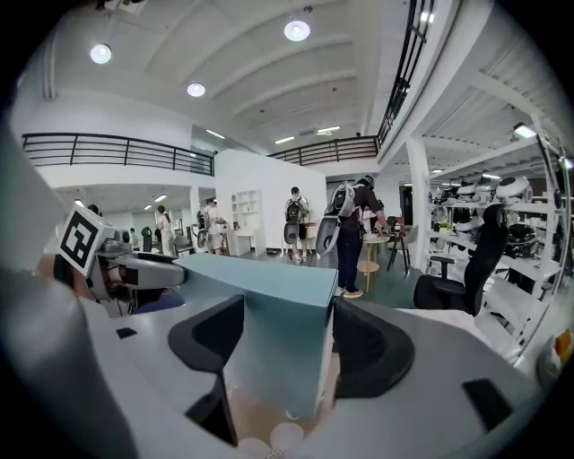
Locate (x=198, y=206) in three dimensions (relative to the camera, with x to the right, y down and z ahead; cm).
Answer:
(-306.0, -81.7, 407.8)

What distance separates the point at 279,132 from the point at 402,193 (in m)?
7.799

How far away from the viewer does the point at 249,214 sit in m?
3.987

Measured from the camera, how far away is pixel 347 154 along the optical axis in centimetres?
422.4

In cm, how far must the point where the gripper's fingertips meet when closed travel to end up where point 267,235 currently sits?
397.4

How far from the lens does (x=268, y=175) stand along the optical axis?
3.694 m

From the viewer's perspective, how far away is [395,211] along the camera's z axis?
15.397 ft

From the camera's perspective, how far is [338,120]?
18.758ft

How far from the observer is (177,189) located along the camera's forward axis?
12.961ft

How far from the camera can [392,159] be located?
2.772 metres

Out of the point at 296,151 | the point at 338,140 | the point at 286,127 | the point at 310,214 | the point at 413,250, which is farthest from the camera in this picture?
the point at 286,127

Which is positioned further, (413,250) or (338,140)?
(338,140)

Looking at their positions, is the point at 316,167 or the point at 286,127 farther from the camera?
the point at 286,127

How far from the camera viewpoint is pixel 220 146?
622.9 centimetres

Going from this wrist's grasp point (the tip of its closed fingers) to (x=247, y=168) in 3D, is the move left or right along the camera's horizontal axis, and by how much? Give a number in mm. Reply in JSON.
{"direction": "left", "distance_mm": 1258}

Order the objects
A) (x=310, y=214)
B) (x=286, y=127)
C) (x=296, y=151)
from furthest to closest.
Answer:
1. (x=286, y=127)
2. (x=296, y=151)
3. (x=310, y=214)

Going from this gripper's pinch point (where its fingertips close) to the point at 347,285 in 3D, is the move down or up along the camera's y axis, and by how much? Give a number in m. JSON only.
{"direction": "down", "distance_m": 0.636}

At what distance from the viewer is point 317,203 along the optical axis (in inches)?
132.67

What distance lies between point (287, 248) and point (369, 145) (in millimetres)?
4571

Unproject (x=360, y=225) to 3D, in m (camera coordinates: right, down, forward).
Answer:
(0.775, -0.056, 1.374)

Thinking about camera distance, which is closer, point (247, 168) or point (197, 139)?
point (247, 168)

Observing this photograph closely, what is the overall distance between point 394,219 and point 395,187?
1432 mm

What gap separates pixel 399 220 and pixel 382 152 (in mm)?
3075

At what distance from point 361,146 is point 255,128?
18.132 feet

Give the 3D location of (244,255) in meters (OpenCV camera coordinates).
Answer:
(-1.310, 0.723, 3.860)

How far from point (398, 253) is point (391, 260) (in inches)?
44.13

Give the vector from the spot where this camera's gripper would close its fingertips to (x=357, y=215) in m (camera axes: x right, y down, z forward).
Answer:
(0.750, -0.216, 1.264)
